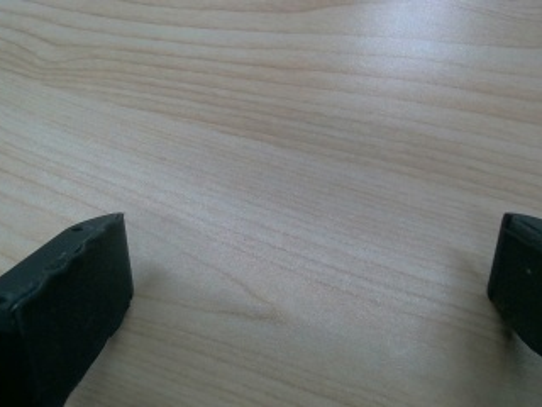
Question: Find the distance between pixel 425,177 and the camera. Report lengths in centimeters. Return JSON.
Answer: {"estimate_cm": 11.1}

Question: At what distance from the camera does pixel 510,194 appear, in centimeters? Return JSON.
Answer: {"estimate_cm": 10.8}

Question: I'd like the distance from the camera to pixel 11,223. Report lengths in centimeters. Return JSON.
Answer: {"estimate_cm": 10.8}

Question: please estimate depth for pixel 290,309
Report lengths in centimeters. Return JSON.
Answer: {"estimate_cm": 9.5}

